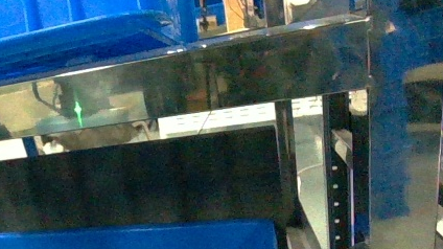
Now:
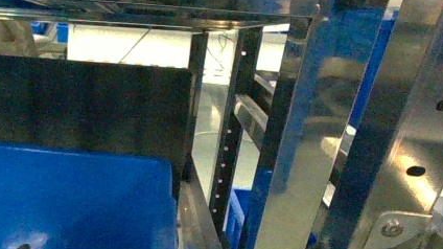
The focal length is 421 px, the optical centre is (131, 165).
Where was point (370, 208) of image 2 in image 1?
out of view
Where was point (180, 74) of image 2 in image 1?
[263, 132]
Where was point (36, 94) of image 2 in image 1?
[131, 178]
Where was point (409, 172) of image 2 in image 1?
out of view
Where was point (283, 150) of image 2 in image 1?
[374, 212]
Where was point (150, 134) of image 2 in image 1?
[246, 196]
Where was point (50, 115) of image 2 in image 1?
[147, 194]
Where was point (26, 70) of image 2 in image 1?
[119, 158]
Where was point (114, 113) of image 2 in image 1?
[206, 182]
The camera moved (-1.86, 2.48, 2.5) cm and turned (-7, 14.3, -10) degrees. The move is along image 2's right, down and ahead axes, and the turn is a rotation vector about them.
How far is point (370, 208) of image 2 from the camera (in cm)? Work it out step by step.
In image 1: out of view, so can't triangulate
Estimated depth: about 31.2 cm
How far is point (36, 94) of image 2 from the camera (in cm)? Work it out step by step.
In image 1: (131, 178)
Lens distortion: small
Without the rotation = (131, 178) rotated by (7, -14.3, 10) degrees = (26, 116)
Shift in y = 116 - 94 = 22 px
Pixels from centre = 116 - 165 = -49 px
Depth = (focal length * move down - pixels from centre * move ahead) / shift = (421 * 2.48 - (-49) * 2.5) / 22 = (1044.08 - (-122.5)) / 22 = 1166.58 / 22 = 53.0 cm
